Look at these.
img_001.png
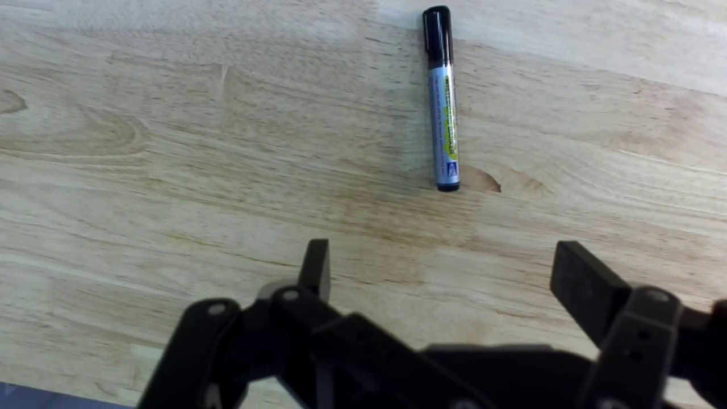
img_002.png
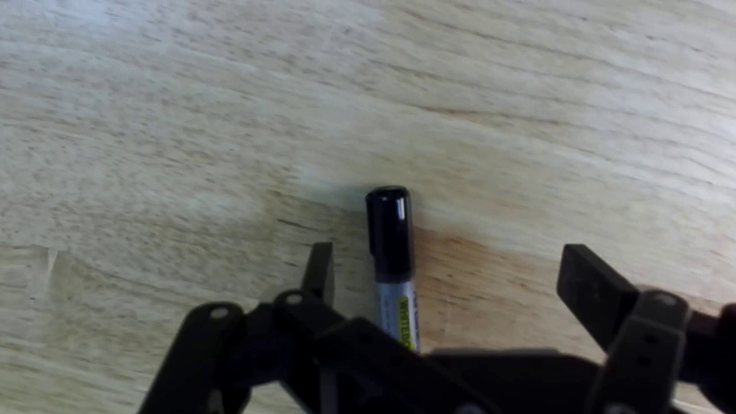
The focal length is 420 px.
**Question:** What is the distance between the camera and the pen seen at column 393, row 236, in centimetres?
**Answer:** About 17.6 cm.

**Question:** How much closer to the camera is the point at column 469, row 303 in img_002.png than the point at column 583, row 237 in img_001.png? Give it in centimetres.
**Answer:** 13.6 cm.

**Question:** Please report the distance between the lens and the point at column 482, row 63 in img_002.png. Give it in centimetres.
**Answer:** About 17.8 cm.

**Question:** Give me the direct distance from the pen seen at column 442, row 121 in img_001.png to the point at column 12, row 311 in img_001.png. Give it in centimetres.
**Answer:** About 40.6 cm.

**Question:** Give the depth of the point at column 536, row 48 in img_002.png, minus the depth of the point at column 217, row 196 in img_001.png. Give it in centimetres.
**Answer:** -15.7 cm.

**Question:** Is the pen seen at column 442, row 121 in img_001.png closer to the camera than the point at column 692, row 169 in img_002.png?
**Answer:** No.

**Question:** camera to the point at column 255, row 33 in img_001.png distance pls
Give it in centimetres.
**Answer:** About 30.0 cm.

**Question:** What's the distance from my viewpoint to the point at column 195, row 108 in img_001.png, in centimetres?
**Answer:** About 31.6 cm.

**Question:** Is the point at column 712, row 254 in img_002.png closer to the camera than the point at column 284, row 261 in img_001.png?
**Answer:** Yes.

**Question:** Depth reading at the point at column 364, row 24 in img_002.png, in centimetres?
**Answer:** About 17.6 cm.

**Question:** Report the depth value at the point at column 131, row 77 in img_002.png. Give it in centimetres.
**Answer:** About 18.1 cm.

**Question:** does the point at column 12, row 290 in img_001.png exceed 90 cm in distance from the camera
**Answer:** No.

